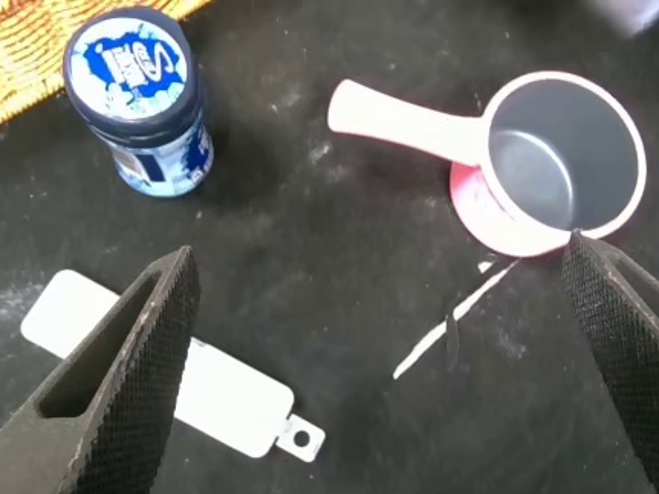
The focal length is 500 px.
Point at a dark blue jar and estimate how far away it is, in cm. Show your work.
Position in the image: (130, 66)
Edges: (92, 129), (197, 76)
Apparent span = √((197 − 92)² + (129 − 76)²) = 118 px
Physical span ≈ 4.4 cm
Depth = focal length × physical span / apparent span = 500 × 4.4 / 118 = 18.6 cm
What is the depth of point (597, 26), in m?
0.327
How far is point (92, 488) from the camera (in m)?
0.069
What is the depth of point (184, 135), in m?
0.203
